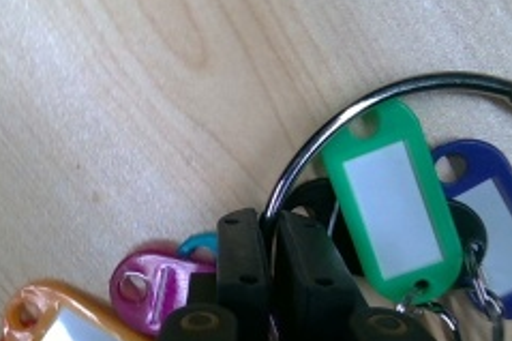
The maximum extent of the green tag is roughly 5 cm.
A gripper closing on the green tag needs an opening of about 2 cm.
